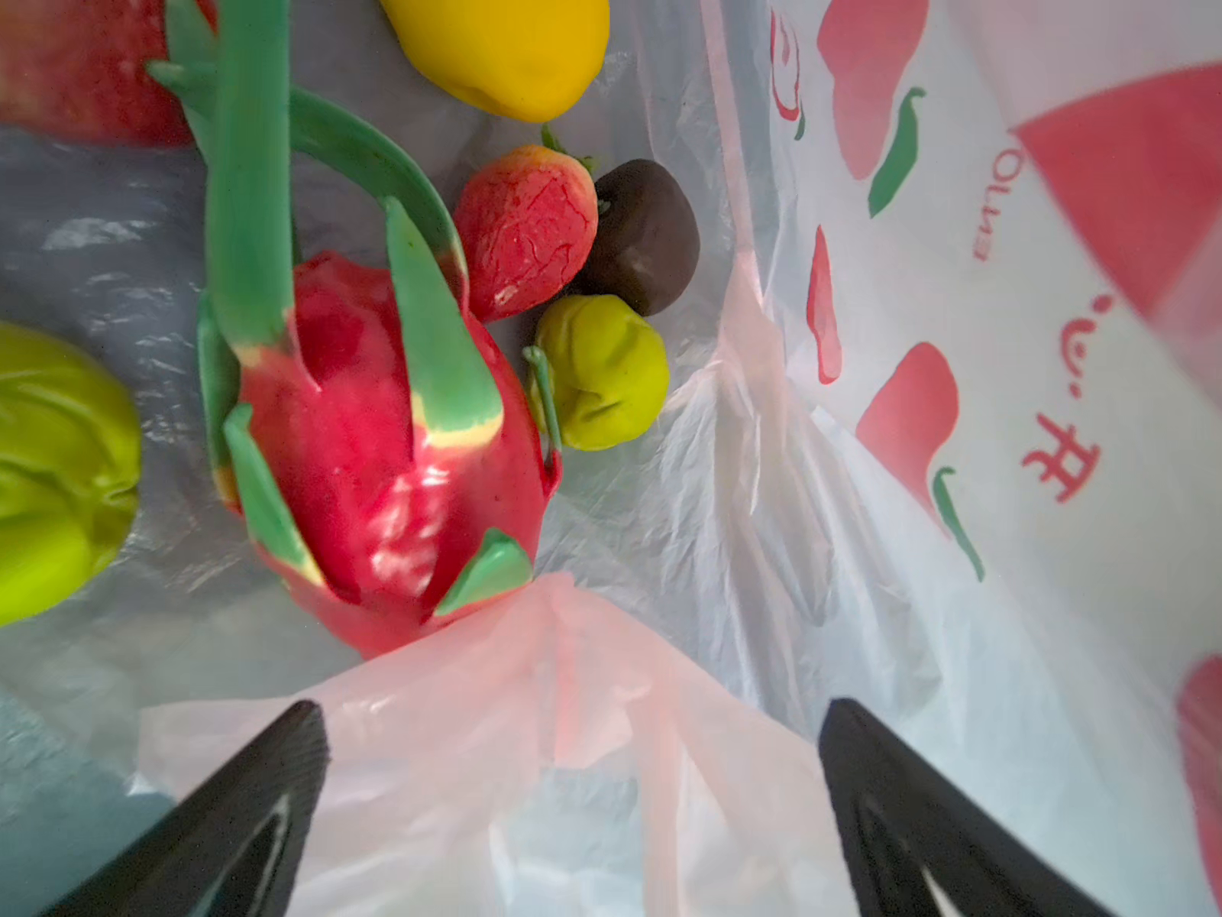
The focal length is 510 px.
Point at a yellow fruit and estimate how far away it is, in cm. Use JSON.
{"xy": [516, 55], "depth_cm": 16.1}
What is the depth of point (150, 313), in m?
0.152
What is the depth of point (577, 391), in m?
0.203
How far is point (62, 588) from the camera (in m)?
0.119
